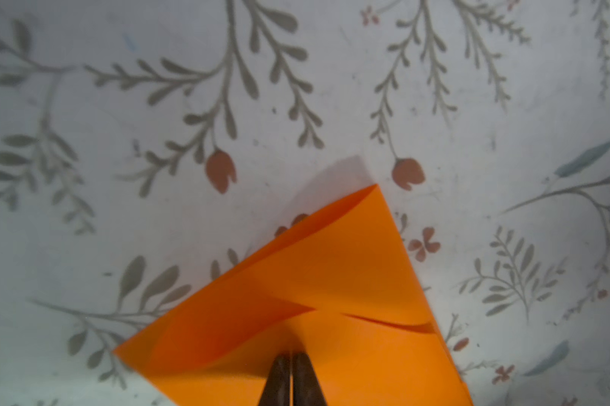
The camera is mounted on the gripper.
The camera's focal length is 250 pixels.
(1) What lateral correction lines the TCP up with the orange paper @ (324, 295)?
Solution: Right 1.1cm
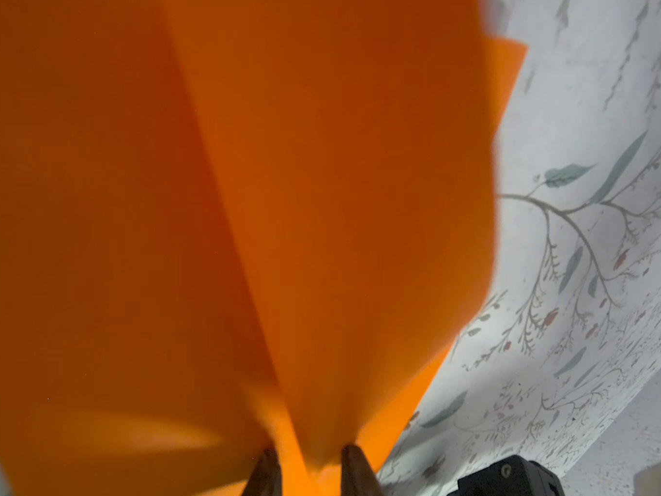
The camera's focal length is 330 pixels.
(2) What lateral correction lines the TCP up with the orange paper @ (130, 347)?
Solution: Left 3.2cm
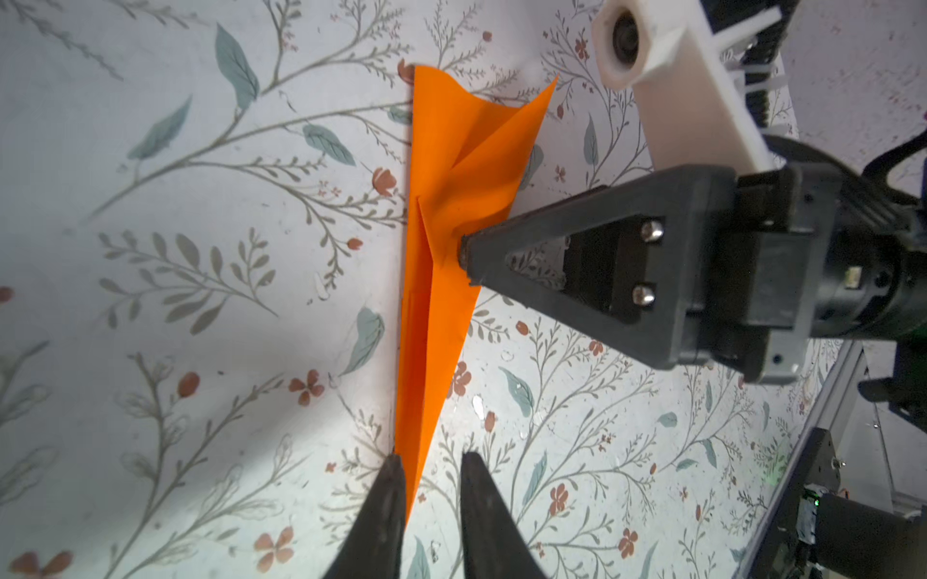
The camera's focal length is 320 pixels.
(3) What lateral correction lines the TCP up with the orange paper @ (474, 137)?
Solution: Right 2.3cm
